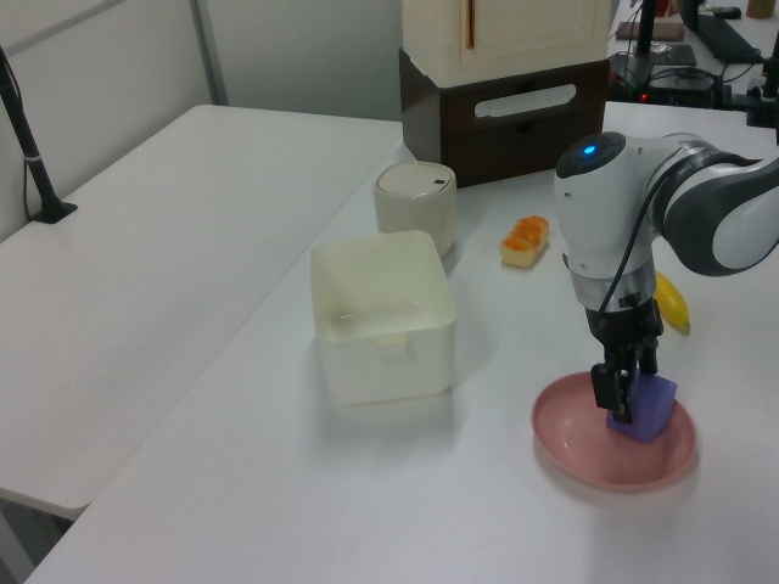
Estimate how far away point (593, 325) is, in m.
0.845
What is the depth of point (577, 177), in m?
0.723
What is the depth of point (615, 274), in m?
0.772
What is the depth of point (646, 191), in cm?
75.0
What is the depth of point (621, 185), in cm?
72.0
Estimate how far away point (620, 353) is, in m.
0.845
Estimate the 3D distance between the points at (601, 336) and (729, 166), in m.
0.236
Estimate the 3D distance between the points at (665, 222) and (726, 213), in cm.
6.8
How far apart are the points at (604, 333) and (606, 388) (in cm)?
6.3
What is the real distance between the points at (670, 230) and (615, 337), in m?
0.168
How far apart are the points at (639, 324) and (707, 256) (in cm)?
15.9
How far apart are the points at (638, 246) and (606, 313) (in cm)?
9.9
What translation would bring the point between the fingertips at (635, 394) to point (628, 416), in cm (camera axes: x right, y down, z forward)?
-2.2, 2.1, -3.9
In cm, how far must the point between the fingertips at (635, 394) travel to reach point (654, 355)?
5.4
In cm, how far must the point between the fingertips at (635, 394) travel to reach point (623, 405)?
5.7
